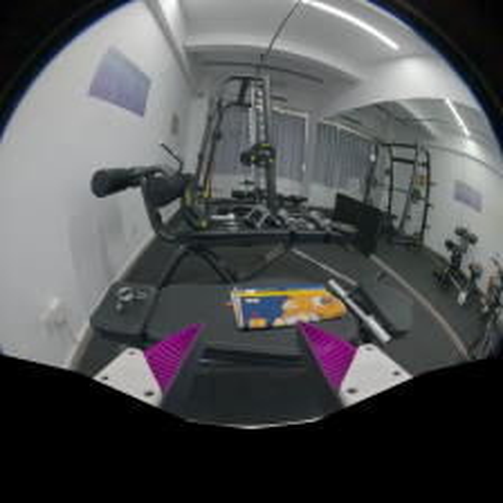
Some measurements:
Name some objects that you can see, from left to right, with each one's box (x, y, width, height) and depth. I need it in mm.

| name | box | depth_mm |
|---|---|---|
| black weight bench | [90, 278, 269, 88] | 585 |
| black weight plate | [182, 186, 27, 43] | 1019 |
| gray curtain | [213, 108, 92, 72] | 4276 |
| folded colorful towel | [231, 283, 115, 47] | 627 |
| gray curtain | [312, 124, 61, 69] | 4640 |
| silver metal bar | [328, 281, 63, 63] | 810 |

